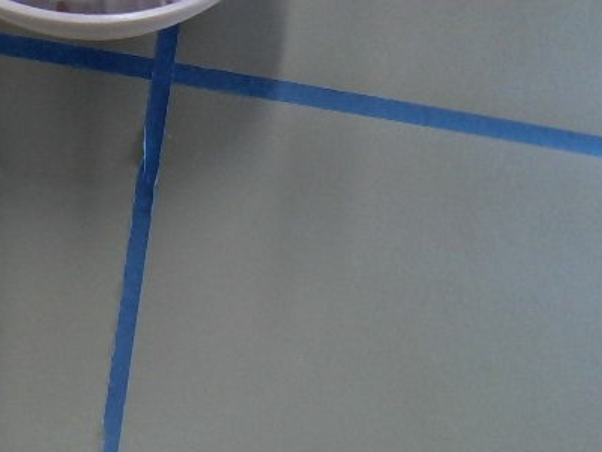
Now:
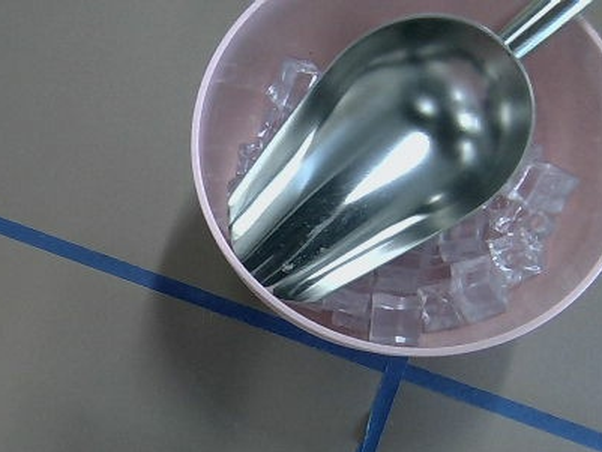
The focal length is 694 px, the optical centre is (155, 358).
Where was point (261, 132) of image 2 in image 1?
out of view
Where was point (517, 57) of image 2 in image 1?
out of view
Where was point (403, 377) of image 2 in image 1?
[172, 80]
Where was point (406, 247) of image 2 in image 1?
out of view
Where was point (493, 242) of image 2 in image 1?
out of view
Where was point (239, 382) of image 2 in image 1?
out of view
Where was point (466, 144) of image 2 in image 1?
out of view
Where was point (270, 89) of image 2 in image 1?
out of view
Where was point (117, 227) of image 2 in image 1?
out of view
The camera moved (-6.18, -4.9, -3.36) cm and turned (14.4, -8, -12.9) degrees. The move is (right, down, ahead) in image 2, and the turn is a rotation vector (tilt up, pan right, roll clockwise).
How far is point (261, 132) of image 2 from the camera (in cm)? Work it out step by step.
Same point in image 1: out of view, so can't triangulate
Estimated depth ≈ 38.2 cm
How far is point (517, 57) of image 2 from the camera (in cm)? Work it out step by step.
Same point in image 1: out of view, so can't triangulate
Estimated depth ≈ 31.0 cm
